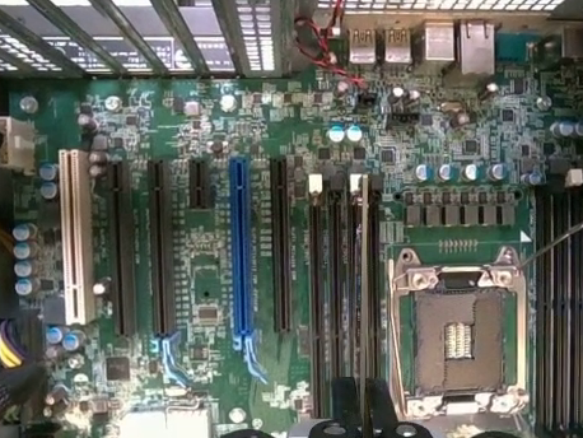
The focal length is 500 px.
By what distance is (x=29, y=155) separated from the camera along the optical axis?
0.845 ft

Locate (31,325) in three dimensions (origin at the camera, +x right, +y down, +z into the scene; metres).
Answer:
(-0.127, 0.052, 0.250)

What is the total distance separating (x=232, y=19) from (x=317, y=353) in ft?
0.541

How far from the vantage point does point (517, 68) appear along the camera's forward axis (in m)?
0.267

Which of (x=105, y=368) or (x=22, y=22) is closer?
(x=22, y=22)

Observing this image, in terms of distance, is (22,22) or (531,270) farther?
(531,270)

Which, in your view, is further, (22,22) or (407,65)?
(407,65)

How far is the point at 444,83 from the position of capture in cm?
26.4

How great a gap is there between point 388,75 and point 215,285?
14.4 cm

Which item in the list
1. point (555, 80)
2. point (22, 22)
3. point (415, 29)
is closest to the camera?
point (22, 22)

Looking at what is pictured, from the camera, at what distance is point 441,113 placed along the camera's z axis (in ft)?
0.873

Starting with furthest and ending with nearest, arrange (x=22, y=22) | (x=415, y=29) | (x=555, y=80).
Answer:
(x=555, y=80) > (x=415, y=29) > (x=22, y=22)

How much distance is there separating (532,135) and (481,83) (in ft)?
0.136

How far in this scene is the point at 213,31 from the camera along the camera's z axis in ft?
0.682

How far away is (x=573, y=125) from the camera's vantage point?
0.261 meters

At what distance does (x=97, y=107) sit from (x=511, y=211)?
222mm

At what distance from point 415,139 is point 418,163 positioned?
0.51 inches

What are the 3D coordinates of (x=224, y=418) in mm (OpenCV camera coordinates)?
(-35, 106, 265)

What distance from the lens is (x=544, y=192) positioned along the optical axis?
26.3 centimetres

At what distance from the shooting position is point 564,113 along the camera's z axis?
0.268 m

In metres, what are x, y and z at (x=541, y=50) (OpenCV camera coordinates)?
(0.133, -0.090, 0.260)

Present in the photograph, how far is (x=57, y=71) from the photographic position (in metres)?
0.252

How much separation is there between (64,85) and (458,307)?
0.774 ft
